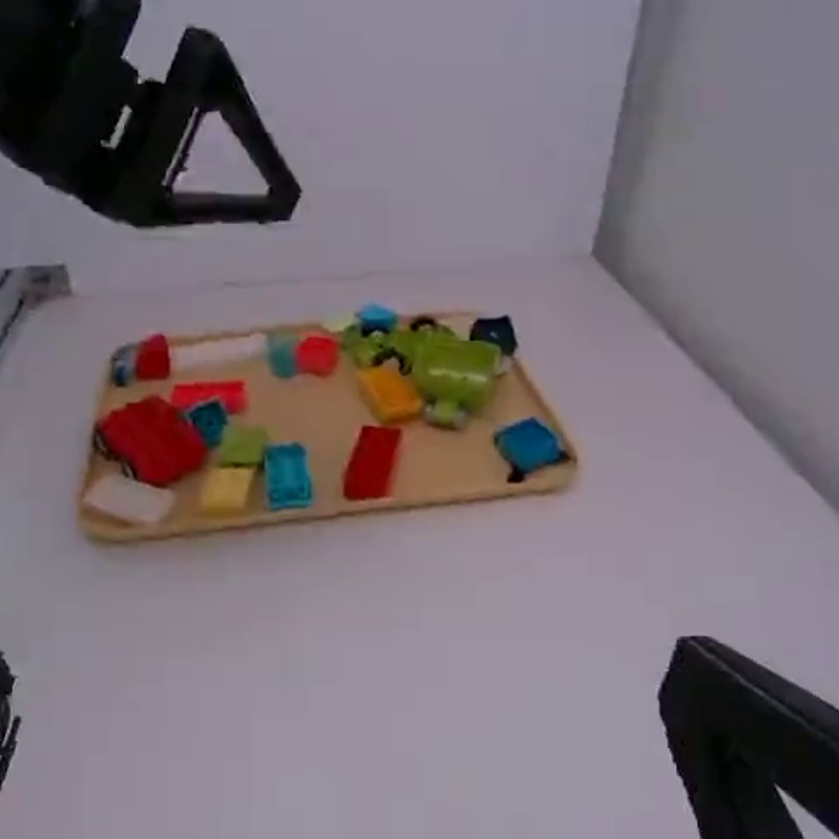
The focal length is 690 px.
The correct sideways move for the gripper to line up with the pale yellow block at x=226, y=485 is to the left.
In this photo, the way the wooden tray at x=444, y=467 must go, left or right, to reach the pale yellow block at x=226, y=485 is left.
